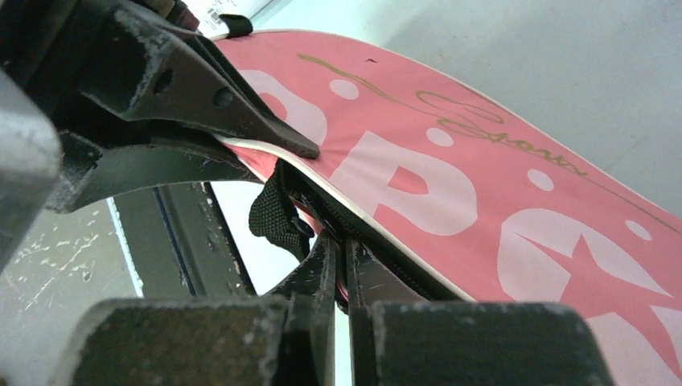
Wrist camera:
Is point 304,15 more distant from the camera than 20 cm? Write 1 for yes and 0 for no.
1
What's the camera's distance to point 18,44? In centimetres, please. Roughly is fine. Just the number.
7
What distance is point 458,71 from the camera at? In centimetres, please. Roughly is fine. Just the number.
31
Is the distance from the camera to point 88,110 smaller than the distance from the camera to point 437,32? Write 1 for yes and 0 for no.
1
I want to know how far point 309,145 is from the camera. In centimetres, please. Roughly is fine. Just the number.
17
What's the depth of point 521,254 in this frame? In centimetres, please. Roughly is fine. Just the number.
17
